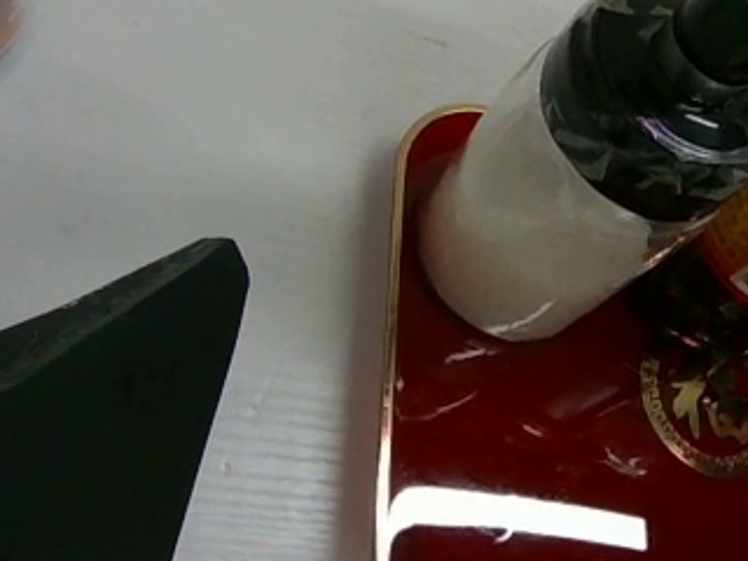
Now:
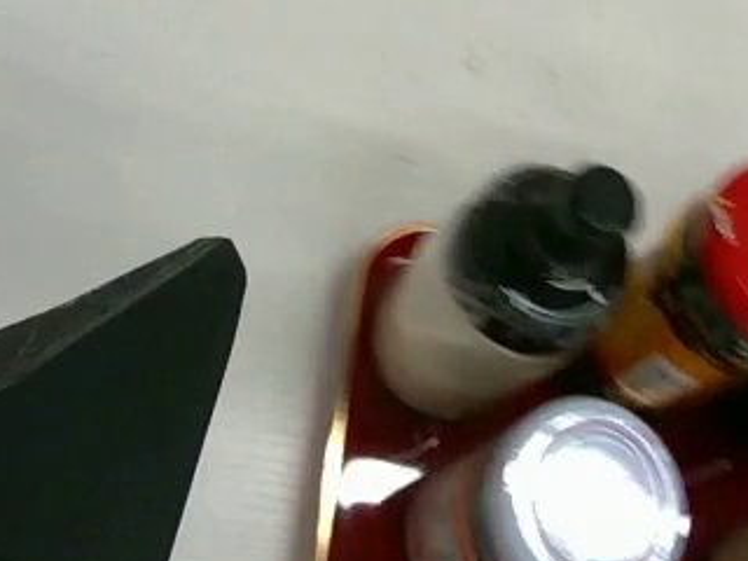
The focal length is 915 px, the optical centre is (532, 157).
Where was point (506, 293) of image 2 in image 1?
[644, 124]
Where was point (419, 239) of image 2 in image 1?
[466, 118]
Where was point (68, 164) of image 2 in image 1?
[20, 31]
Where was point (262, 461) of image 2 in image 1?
[292, 397]
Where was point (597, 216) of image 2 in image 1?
out of view
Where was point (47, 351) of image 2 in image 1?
on the gripper
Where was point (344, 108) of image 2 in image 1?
out of view
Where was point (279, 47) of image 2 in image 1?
out of view
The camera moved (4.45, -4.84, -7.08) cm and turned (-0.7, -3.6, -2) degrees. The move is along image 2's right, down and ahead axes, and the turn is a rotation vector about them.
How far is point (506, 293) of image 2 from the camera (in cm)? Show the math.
Same point in image 1: (644, 124)
Lens distortion: small
Without the rotation = (644, 124) rotated by (0.7, 3.6, 2) degrees = (704, 117)
Parallax in x = 704 - 506 = 198 px
Pixels from centre = 704 - 532 = 172 px
Depth = (focal length × move right - pixels from centre × move ahead) / parallax = (915 × 4.45 - 172 × (-7.08)) / 198 = (4071.75 - (-1217.76)) / 198 = 5289.51 / 198 = 26.7 cm
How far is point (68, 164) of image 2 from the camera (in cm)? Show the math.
Same point in image 1: (20, 31)
Lens distortion: small
Without the rotation = (20, 31) rotated by (0.7, 3.6, 2) degrees = (97, 8)
Parallax in y = 8 - 164 = -156 px
Pixels from centre = 8 - 157 = -149 px
Depth = (focal length × move down - pixels from centre × move ahead) / parallax = (915 × (-4.84) - (-149) × (-7.08)) / (-156) = (-4428.6 - 1054.92) / (-156) = -5483.52 / (-156) = 35.2 cm
